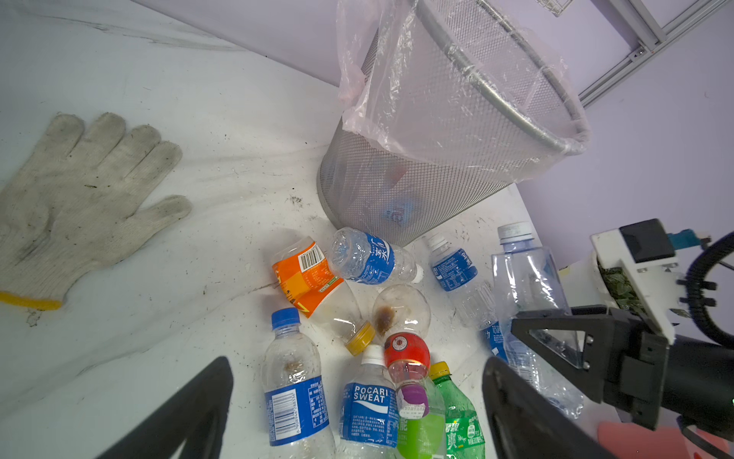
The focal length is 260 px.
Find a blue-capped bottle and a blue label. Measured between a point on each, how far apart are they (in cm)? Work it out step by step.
Blue-capped bottle: at (302, 438), depth ≈ 22.8 cm
Blue label: at (294, 404), depth ≈ 23.8 cm
Difference in the image plane ≈ 2.4 cm
Depth difference = 23.8 - 22.8 = 1.0 cm
Straight-line distance = √(difference in the image plane² + depth difference²) = √(2.4² + 1.0²) = 2.6 cm
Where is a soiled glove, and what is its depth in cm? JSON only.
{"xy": [72, 227], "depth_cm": 25.7}
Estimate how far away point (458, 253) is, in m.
0.439
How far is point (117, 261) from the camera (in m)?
0.264
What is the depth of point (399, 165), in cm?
28.5
